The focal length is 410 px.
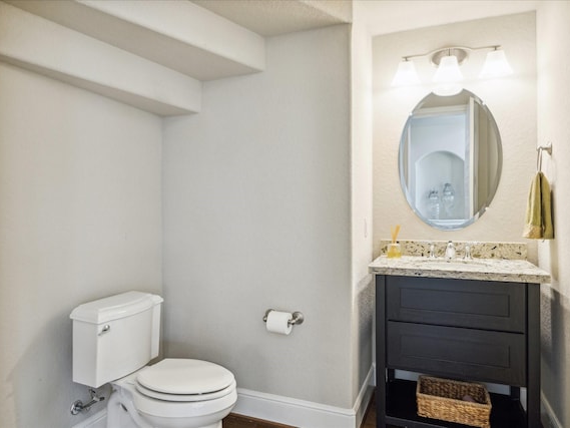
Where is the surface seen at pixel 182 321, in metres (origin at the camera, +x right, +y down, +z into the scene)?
(-0.64, 0.67, 2.58)

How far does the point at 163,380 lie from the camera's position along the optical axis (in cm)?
183

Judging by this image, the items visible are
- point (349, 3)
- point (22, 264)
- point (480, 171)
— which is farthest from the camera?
point (480, 171)

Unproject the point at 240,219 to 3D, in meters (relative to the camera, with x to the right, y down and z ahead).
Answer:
(-0.26, 0.03, 2.41)

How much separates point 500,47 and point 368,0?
2.86 feet

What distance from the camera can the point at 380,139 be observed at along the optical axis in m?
2.71

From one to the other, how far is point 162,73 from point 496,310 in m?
2.09

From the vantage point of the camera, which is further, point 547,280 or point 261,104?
point 261,104

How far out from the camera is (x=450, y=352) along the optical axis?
2021 mm

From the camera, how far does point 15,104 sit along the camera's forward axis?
69.4 inches

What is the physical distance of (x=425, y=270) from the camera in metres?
2.03

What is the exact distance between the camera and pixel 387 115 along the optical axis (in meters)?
2.68

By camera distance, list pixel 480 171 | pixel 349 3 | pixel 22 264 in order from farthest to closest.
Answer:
pixel 480 171
pixel 349 3
pixel 22 264

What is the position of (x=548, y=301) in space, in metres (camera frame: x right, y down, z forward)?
(1.46, 0.48, 2.30)

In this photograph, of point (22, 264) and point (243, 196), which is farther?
point (243, 196)

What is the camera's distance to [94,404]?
2.12m

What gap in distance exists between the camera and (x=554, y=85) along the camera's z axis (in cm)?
204

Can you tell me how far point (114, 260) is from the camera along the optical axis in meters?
2.27

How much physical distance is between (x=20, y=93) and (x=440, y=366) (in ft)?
7.60

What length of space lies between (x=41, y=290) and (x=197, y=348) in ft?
3.28

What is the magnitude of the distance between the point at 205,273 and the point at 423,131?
5.34ft

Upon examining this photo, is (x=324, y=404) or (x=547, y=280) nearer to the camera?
(x=547, y=280)

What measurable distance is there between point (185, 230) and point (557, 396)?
85.5 inches
